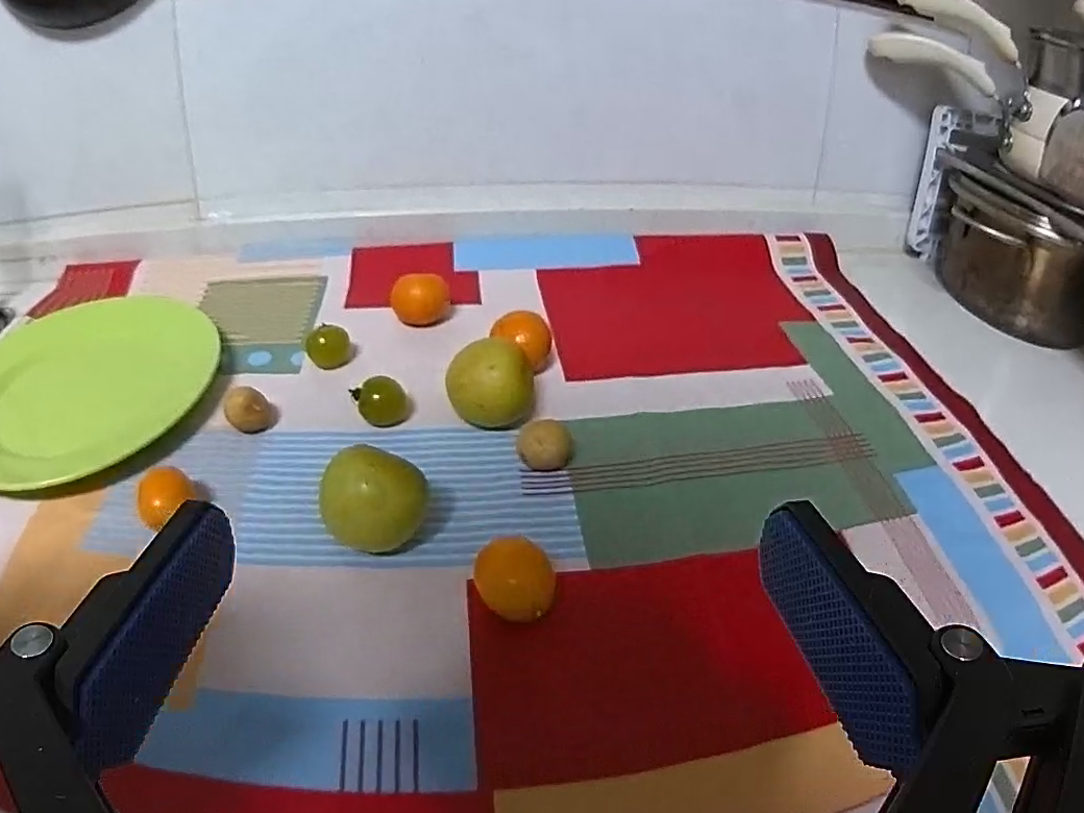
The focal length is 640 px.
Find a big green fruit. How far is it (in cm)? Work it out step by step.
Location: (373, 498)
Endpoints: (318, 485), (426, 518)
Size in the image = √((426 - 318)² + (518 - 485)²) = 113 px
Actual size ≈ 5.0 cm
Distance = focal length × actual size / size in the image = 640 × 5.0 / 113 = 28.3 cm
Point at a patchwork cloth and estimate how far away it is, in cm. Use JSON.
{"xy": [655, 316], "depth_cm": 46.9}
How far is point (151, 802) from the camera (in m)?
0.158
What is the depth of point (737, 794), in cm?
17.0
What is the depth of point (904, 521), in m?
0.281
